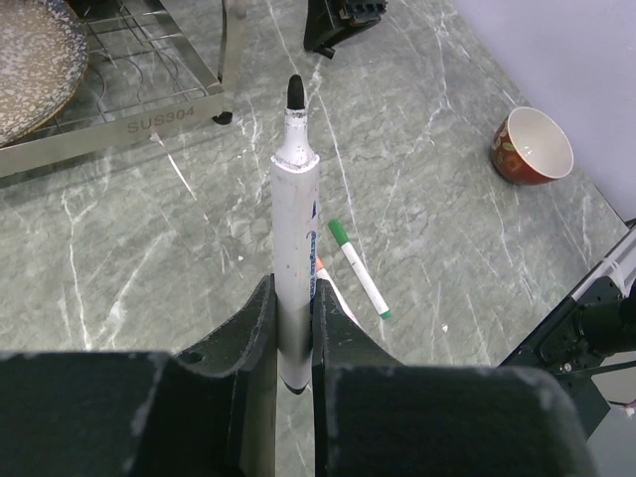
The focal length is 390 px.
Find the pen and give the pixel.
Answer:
(295, 209)

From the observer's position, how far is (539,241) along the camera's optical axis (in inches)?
21.72

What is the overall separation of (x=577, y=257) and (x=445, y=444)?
65.4cm

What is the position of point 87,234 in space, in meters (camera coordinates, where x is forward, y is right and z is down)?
(0.356, -0.211, -0.006)

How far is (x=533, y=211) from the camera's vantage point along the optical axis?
0.572 metres

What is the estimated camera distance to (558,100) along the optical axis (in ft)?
2.232

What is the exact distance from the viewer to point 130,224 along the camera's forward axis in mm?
372

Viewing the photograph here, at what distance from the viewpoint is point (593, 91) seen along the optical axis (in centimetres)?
63.5

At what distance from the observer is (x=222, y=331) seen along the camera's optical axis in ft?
0.310

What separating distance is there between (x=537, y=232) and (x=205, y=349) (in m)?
0.586

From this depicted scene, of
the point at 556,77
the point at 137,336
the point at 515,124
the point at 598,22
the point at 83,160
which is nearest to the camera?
the point at 137,336

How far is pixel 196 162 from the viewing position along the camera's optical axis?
419 millimetres

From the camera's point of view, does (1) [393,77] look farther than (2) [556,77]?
No

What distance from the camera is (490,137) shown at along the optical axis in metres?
0.601

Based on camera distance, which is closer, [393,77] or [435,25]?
[393,77]

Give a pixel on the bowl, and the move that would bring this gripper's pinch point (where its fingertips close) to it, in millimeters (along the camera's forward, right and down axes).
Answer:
(532, 148), offset (425, 327, -155)

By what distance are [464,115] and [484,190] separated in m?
0.131

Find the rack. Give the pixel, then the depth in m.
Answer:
[150,123], 0.358 m

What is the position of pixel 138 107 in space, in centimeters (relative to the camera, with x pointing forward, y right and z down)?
(42.1, -19.4, -14.5)

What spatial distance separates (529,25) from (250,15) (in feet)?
1.581

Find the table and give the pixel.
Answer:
(447, 279)
